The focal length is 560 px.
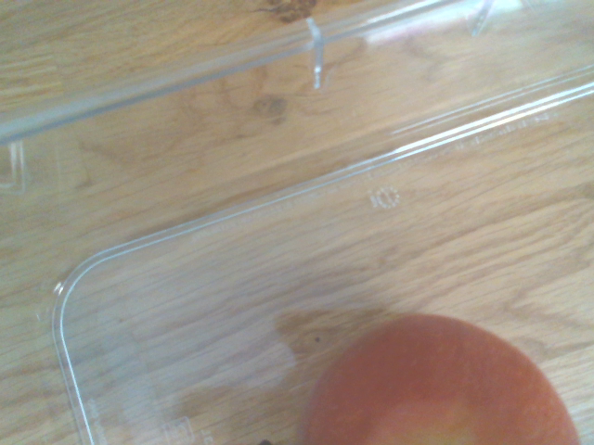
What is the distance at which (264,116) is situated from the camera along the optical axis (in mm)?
201

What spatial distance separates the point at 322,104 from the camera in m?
0.202

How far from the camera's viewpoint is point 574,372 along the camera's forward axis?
0.634ft

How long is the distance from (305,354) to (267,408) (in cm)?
2.1

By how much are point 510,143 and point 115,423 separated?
166 mm

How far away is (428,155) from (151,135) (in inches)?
3.86

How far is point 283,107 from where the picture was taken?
201 mm

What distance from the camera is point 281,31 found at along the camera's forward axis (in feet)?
0.671

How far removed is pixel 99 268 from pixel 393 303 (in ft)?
0.329

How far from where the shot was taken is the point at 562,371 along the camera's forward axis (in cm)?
19.3

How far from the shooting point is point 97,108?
198 mm

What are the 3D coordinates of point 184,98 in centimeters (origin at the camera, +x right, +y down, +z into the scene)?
(-4.0, -4.2, 20.0)

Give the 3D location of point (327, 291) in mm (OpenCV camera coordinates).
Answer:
(10, 26, 193)

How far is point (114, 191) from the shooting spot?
19.4 centimetres

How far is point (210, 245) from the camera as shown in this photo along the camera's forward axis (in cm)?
19.3

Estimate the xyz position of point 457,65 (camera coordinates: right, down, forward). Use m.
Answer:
(0.058, -0.056, 0.207)

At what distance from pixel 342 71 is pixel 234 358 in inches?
4.24

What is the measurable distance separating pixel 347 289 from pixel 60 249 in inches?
3.85
